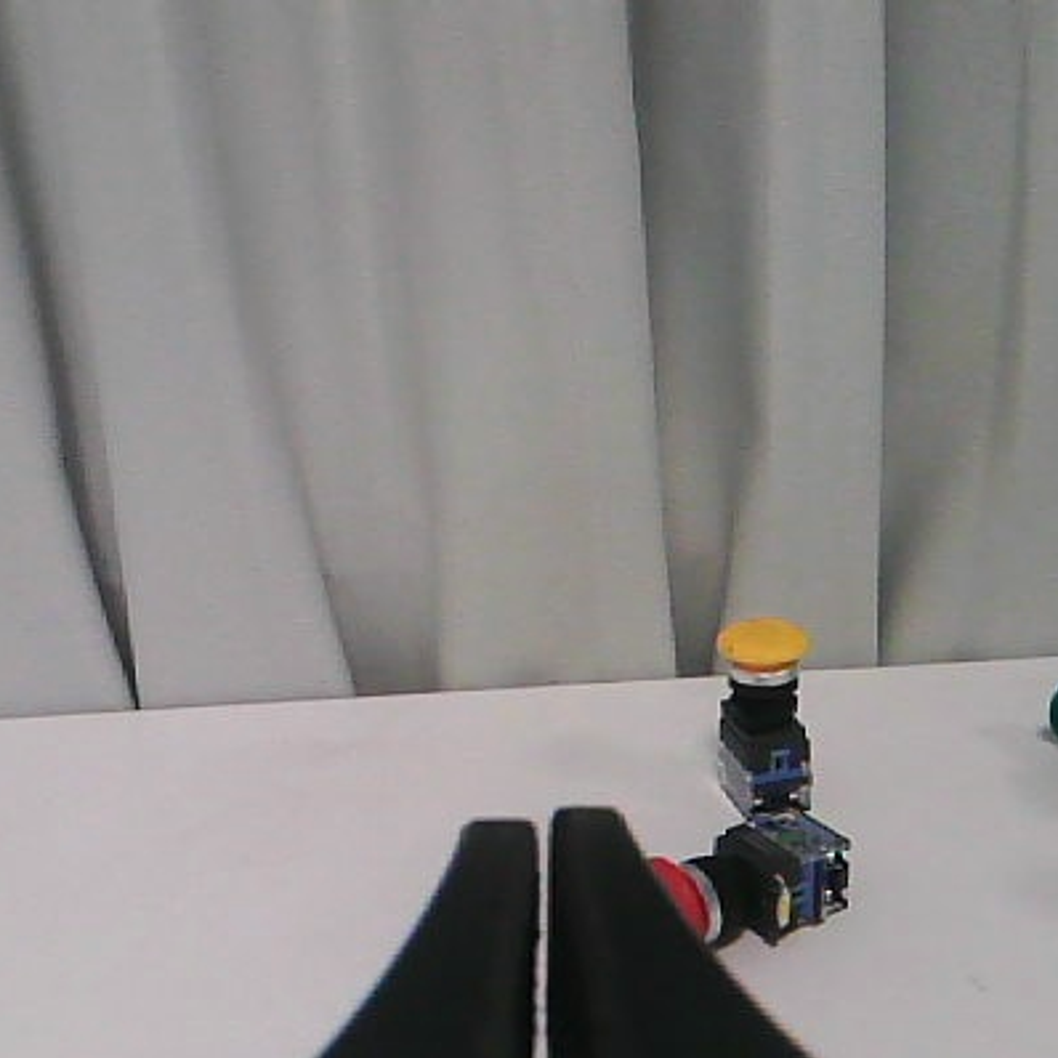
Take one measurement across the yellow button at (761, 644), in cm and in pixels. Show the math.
Actual size ~ 3.6 cm
Opposite edges: (719, 644), (809, 644)
Size in pixels = 809 - 719 = 90 px
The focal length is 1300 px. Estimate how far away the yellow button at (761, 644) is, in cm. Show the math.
Distance = focal length * actual size / size in pixels = 1300 * 3.6 / 90 = 52.0 cm
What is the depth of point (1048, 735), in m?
0.599
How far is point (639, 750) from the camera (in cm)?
60.6
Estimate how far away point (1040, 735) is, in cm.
59.9
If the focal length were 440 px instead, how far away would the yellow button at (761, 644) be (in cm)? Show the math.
Distance = focal length * actual size / size in pixels = 440 * 3.6 / 90 = 17.6 cm
